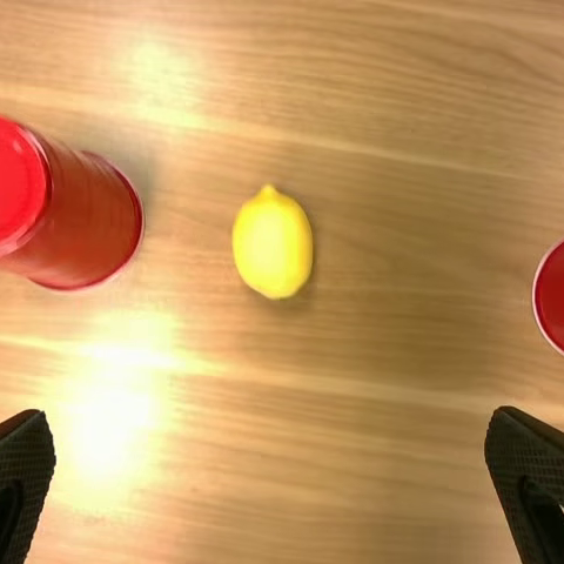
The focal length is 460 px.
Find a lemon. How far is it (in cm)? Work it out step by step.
Position in the image: (273, 243)
Endpoints: (273, 186), (273, 299)
Size in pixels = 299 - 186 = 113 px
Actual size ≈ 6.8 cm
Distance = focal length · actual size / size in pixels = 460 · 6.8 / 113 = 27.7 cm
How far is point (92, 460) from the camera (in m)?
0.303
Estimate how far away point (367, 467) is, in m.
0.313
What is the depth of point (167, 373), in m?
0.307
